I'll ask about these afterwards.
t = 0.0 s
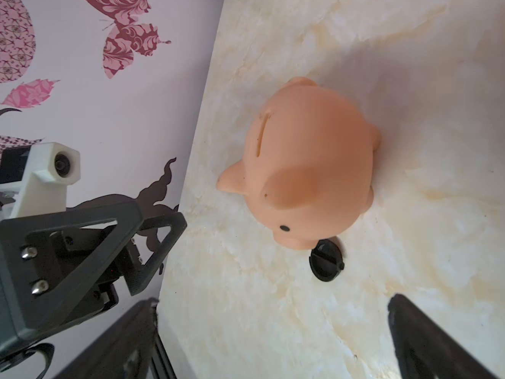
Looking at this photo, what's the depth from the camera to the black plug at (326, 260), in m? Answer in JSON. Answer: {"estimate_m": 0.239}
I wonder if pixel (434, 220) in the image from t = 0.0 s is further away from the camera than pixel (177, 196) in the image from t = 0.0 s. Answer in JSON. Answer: {"estimate": false}
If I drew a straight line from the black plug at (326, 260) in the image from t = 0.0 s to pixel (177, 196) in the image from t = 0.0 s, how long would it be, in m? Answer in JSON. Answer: {"estimate_m": 0.455}
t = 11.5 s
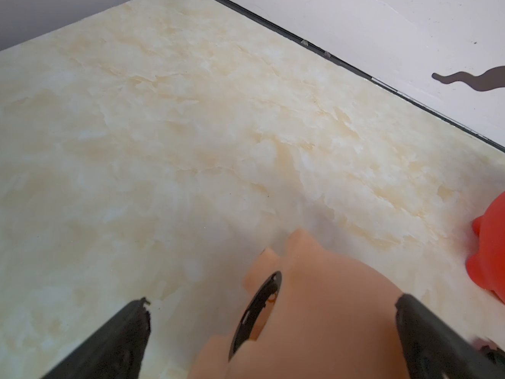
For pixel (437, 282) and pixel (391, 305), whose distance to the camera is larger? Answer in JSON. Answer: {"estimate": "pixel (437, 282)"}
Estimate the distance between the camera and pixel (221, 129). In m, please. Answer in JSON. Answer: {"estimate_m": 0.267}
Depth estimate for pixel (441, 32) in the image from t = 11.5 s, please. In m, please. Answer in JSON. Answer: {"estimate_m": 0.299}
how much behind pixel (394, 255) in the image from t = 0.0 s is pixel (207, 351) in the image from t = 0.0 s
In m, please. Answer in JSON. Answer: {"estimate_m": 0.203}
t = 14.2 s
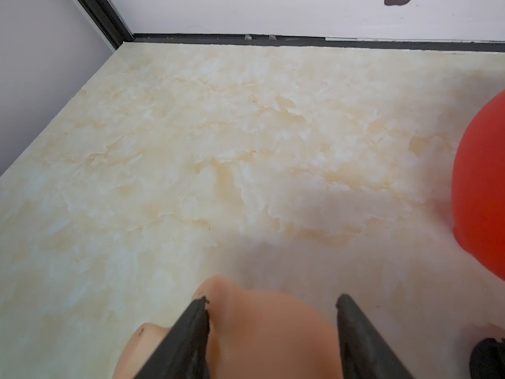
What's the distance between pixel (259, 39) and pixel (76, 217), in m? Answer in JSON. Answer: {"estimate_m": 0.299}
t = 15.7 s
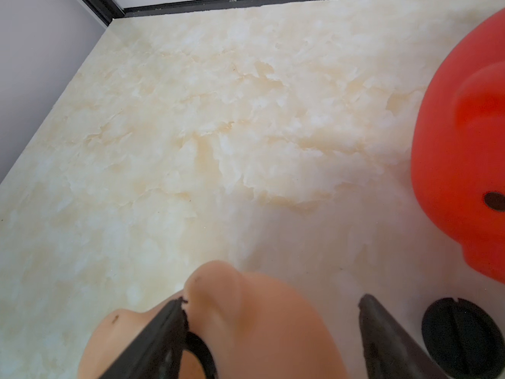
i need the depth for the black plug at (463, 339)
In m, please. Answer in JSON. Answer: {"estimate_m": 0.132}
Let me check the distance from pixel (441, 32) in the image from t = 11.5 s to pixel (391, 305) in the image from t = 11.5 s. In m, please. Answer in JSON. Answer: {"estimate_m": 0.359}
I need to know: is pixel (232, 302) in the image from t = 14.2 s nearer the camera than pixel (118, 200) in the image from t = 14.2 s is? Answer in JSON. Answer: {"estimate": true}
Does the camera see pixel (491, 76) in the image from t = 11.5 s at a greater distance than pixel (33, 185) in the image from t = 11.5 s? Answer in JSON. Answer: {"estimate": true}
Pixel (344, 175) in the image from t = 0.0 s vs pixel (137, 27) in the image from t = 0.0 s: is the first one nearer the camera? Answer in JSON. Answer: {"estimate": true}
